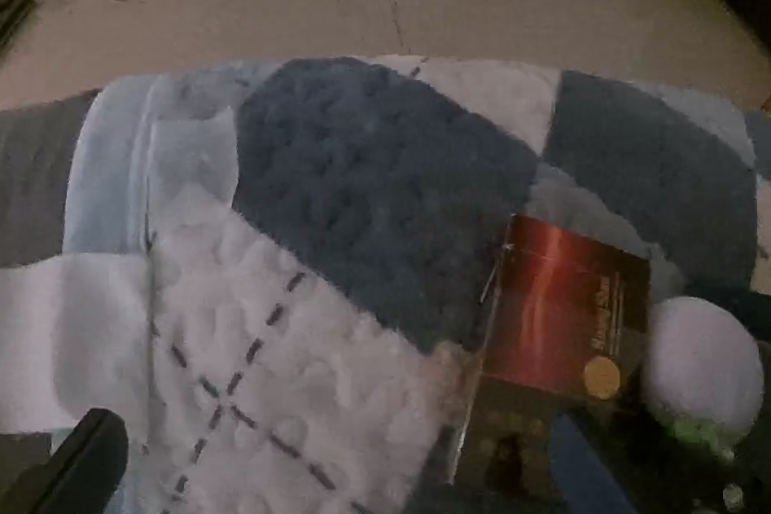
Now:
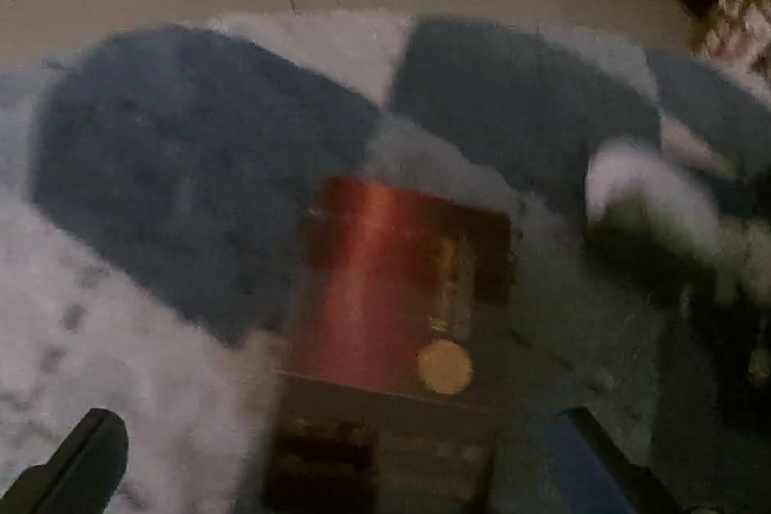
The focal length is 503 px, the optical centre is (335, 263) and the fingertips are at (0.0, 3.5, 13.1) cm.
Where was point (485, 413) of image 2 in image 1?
[631, 417]
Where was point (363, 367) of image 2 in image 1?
[541, 372]
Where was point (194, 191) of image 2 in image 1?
[388, 215]
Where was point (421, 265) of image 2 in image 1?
[586, 295]
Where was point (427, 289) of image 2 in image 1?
[590, 315]
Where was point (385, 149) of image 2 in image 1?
[544, 193]
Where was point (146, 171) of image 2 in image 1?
[343, 192]
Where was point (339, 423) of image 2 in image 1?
[519, 418]
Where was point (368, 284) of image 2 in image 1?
[545, 306]
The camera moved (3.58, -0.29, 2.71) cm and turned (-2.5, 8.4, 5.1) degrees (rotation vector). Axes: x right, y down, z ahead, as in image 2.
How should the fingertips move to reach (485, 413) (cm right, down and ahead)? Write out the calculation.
Match in image 1: (631, 417)
Lens distortion: too large to triangulate
Estimated depth ≈ 11.5 cm
Right of the camera ≈ 3.7 cm
Down from the camera ≈ 3.6 cm
Offset = (right, down, depth) - fingertips = (3.7, 3.6, 11.5) - (0.0, 3.5, 13.1) = (3.7, 0.1, -1.6) cm
Is that point where the fingertips would close? maybe
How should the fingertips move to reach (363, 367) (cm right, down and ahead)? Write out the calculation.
Match in image 1: (541, 372)
Lens distortion: too large to triangulate
Estimated depth ≈ 11.6 cm
Right of the camera = (x - centre x) · depth / focal length = (363 - 335) · 11.6 / 503 = 0.6 cm
Down from the camera = (y - centre y) · depth / focal length = (367 - 263) · 11.6 / 503 = 2.4 cm
Offset = (right, down, depth) - fingertips = (0.6, 2.4, 11.6) - (0.0, 3.5, 13.1) = (0.6, -1.1, -1.5) cm
Is that point where the fingertips would close? maybe
